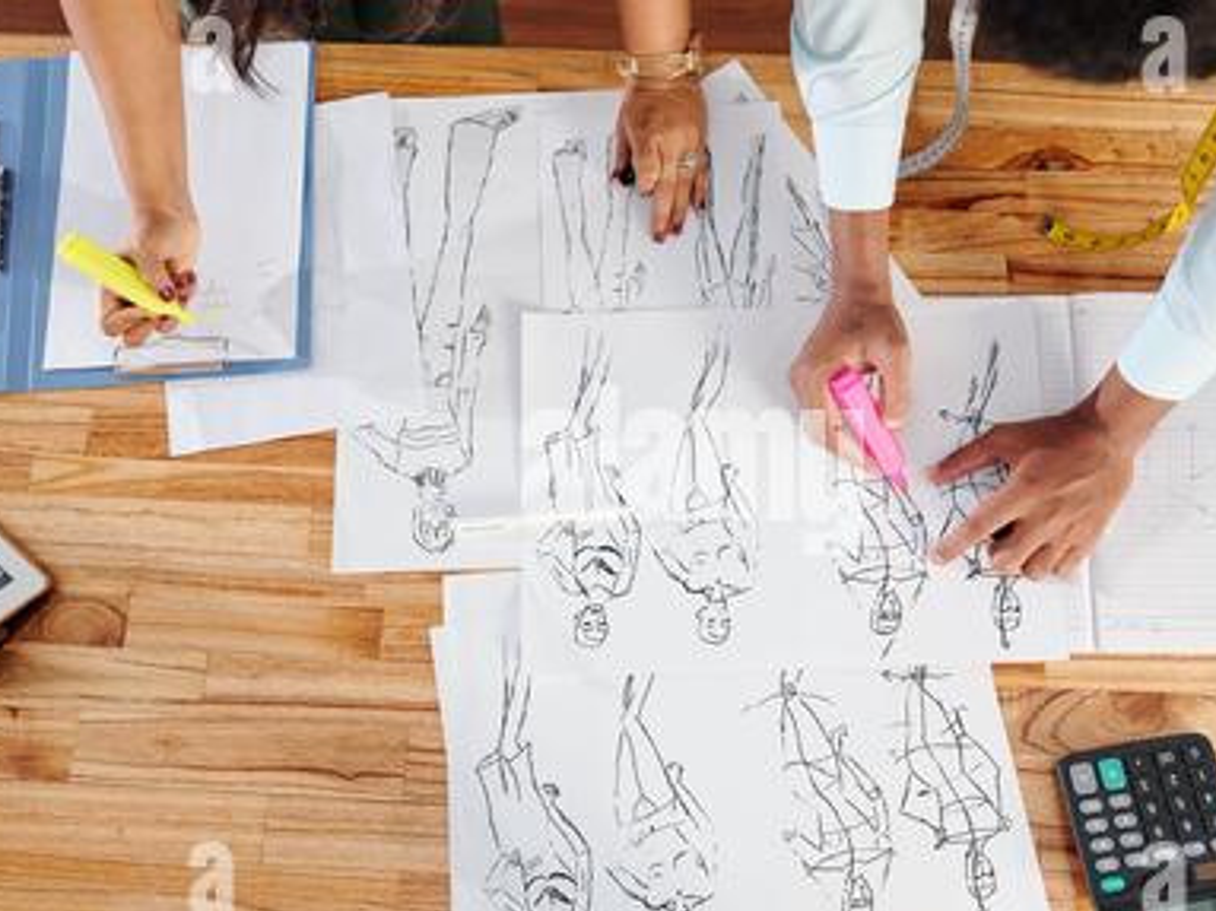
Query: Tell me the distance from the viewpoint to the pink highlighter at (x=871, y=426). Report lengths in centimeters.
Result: 134.5
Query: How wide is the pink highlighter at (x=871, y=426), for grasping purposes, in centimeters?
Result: 2.2
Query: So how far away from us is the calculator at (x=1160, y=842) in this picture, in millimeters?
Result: 1269
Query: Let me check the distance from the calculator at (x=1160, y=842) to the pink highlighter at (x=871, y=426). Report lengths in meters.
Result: 0.322
